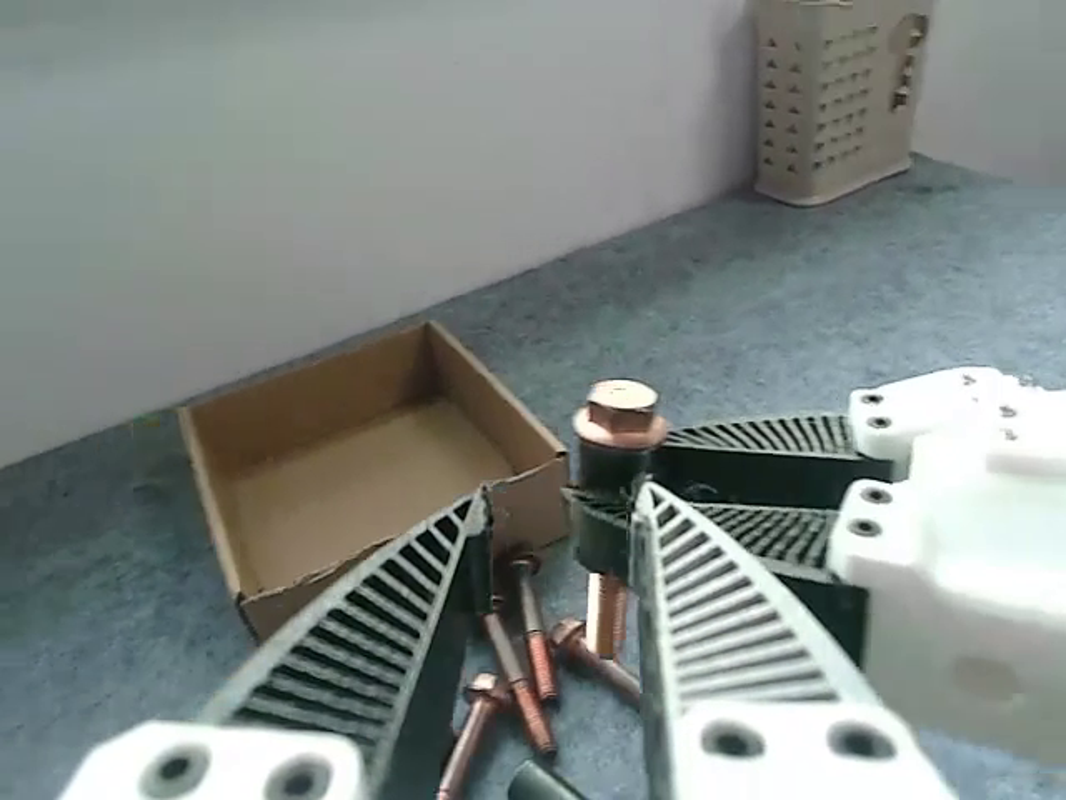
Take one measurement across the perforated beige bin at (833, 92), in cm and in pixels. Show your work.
Physical size ≈ 14.2 cm
Edges: (757, 103), (916, 103)
Size in pixels = 916 − 757 = 159 px
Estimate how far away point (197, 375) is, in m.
0.499
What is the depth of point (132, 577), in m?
0.375
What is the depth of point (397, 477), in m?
0.413
